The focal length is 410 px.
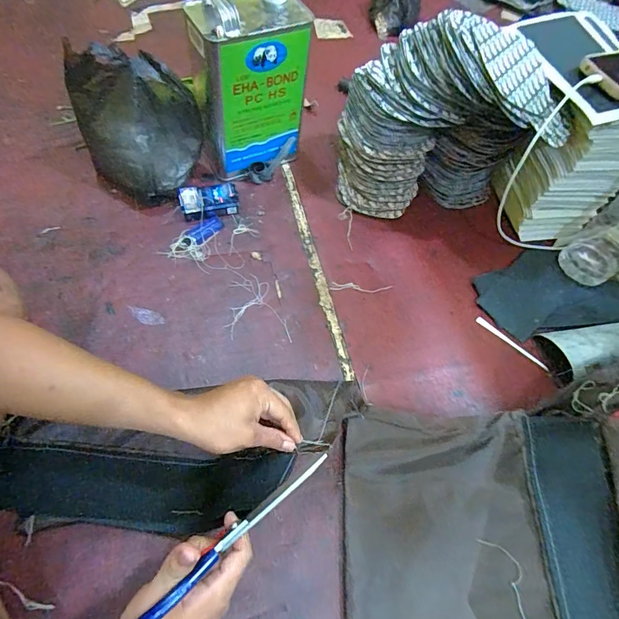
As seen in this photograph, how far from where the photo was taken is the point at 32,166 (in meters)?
0.785

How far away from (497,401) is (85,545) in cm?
57.2

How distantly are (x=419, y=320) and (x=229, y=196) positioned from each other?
0.391 meters

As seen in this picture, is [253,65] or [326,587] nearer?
[326,587]

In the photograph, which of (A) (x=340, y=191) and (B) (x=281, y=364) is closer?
(B) (x=281, y=364)

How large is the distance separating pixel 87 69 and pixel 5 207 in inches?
11.52

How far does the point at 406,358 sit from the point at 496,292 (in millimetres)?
211

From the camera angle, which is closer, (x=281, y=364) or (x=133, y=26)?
(x=281, y=364)

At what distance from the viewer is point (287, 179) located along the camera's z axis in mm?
802

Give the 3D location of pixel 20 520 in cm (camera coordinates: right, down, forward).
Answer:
(-33.6, 24.6, 46.6)

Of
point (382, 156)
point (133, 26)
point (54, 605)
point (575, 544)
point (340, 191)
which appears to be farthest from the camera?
point (133, 26)

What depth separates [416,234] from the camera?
0.758m

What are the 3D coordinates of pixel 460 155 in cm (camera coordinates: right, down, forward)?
(25.4, -25.9, 71.4)

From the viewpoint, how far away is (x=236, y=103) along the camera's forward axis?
0.661 m

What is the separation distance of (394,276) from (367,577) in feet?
1.438

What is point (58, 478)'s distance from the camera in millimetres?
486

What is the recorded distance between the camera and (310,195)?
782 millimetres

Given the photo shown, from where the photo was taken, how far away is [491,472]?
534 mm

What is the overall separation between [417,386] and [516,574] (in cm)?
24.6

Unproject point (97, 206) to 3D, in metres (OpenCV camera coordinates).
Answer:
(-0.375, -0.181, 0.726)

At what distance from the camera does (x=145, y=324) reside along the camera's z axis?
61.2cm

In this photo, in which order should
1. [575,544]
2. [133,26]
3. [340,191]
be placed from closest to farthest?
[575,544] < [340,191] < [133,26]

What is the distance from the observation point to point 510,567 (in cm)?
48.3
